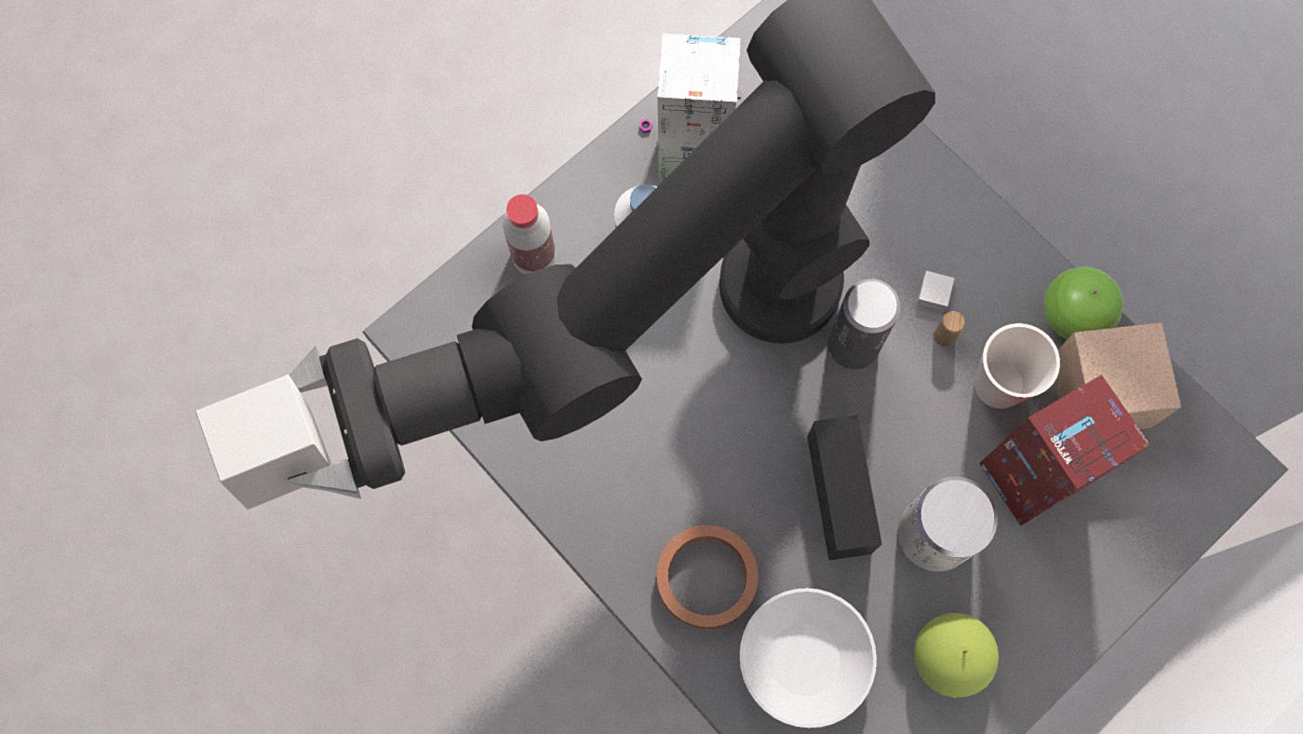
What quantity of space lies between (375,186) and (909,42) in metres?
0.947

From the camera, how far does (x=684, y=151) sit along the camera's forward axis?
137.7 centimetres

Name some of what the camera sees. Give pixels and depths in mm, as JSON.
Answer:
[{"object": "box", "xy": [693, 93], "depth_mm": 1267}, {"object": "can", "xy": [947, 523], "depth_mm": 1245}]

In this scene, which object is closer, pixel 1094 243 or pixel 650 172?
pixel 650 172

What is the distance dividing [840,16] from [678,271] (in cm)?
21.4

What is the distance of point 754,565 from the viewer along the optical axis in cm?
132.2

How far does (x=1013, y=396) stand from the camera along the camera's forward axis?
1.302 metres

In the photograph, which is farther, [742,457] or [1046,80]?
[1046,80]

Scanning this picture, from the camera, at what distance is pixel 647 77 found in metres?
2.347

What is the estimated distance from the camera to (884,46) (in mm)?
953

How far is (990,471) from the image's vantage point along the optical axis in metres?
1.351

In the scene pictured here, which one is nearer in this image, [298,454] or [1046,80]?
[298,454]

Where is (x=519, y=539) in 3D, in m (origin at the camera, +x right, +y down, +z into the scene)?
(-0.205, 0.268, 2.135)

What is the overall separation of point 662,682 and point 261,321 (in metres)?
0.867

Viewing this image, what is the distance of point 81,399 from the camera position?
86.76 inches

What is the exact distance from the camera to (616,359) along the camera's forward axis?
1.045m

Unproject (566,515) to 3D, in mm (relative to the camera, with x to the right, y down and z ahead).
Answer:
(-84, 147, 1362)

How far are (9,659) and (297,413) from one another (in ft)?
4.460
